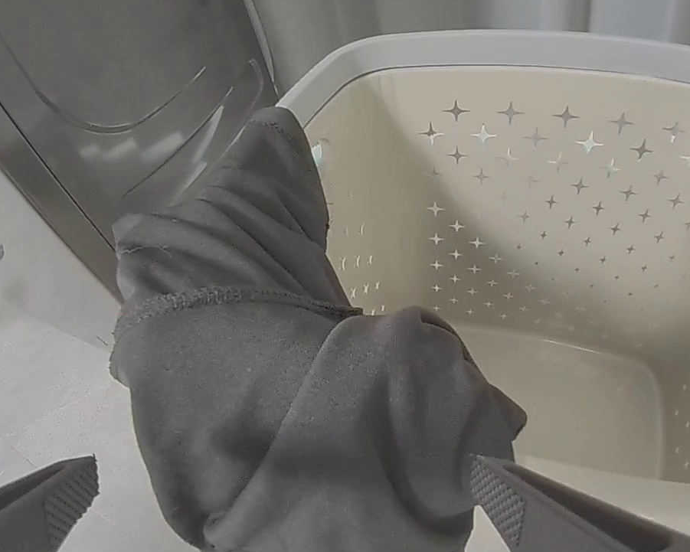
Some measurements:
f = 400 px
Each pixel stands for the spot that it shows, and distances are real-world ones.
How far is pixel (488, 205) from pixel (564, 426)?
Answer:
approximately 26.2cm
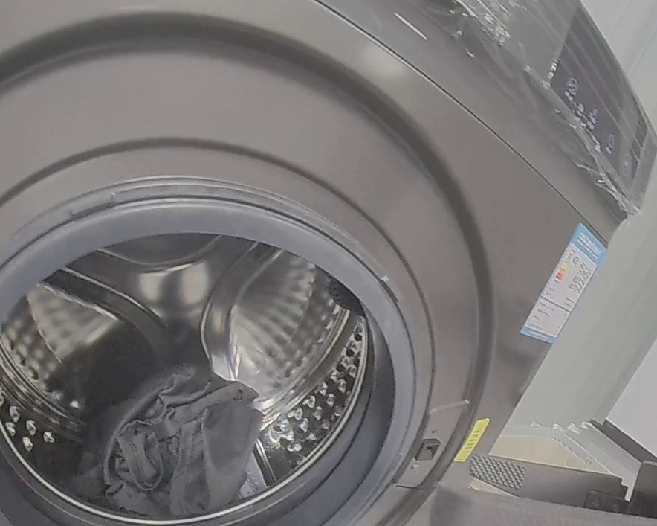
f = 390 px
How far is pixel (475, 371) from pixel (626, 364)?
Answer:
approximately 208.3cm
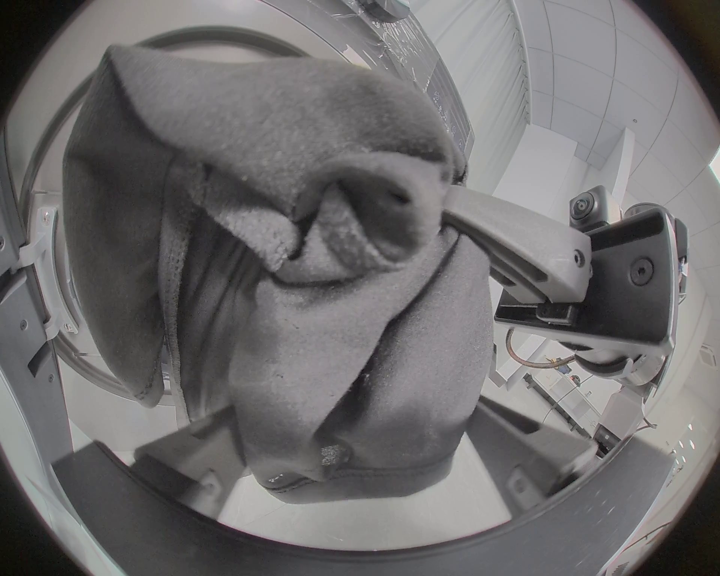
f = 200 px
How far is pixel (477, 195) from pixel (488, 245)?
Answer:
approximately 1.9cm
